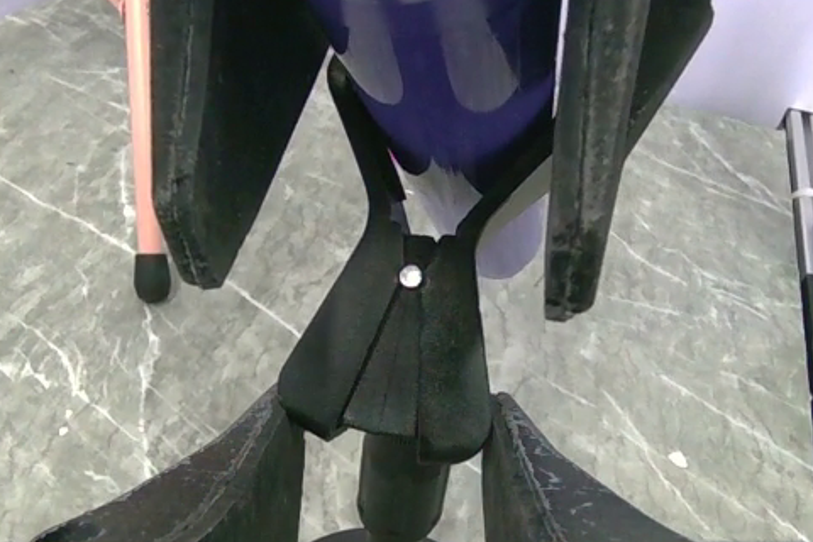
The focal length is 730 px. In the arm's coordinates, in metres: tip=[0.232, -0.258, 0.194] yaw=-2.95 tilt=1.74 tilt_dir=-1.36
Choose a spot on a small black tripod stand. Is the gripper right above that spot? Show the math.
Small black tripod stand: at (385, 371)
Spot straight below the gripper: (400, 403)
Offset right in the image ≈ -0.003 m
Offset up in the image ≈ -0.010 m, ignoring height (the point only appears above the landing spot because of the viewpoint)
Image right, in the arm's axes = (cos(yaw), sin(yaw)) = (cos(-2.95), sin(-2.95)) = (-0.982, -0.190)
Image up, in the arm's axes = (-sin(yaw), cos(yaw)) = (0.190, -0.982)
Move = offset right × image right + offset up × image up = -0.003 × (-0.982, -0.190) + (-0.010) × (0.190, -0.982) = (0.001, 0.010) m
Goal = tip + move = (0.232, -0.258) + (0.001, 0.010) = (0.233, -0.248) m
Distance to move = √(0.001² + 0.010²) = 0.010 m
Lined up (within 0.02 m)? 0.010 < 0.02, so yes
